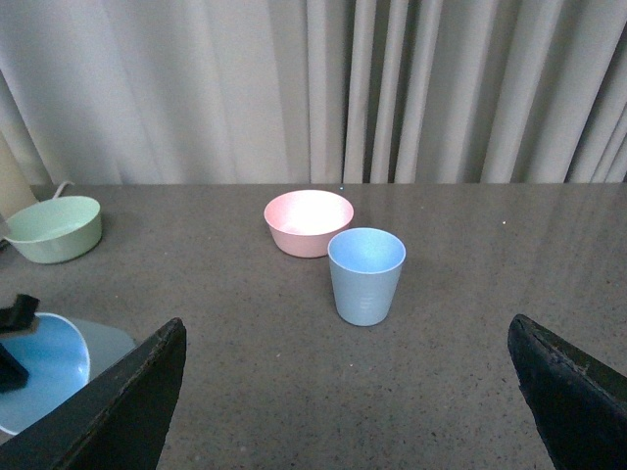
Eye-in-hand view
Give me the range from the camera to the spot at column 586, row 425. Roughly is fine.
Roughly 7 cm
Say which is nearer to the lens: the spot at column 523, row 42 or the spot at column 513, row 341.
The spot at column 513, row 341
In this picture, how far from the camera is the spot at column 373, row 215? Roughly is fine.
Roughly 61 cm
Give the 3D distance separating the spot at column 586, row 425 and the spot at column 523, row 42. Roughly is fine.
Roughly 65 cm
What's the distance between the spot at column 373, row 215 and the spot at column 513, row 341? Roughly is fine.
Roughly 51 cm
Give the depth of the spot at column 36, row 42 relative to the camera. Roughly is fine.
Roughly 59 cm
how far away is the spot at column 581, row 217 from the camera in this shot
Roughly is fine.
Roughly 59 cm
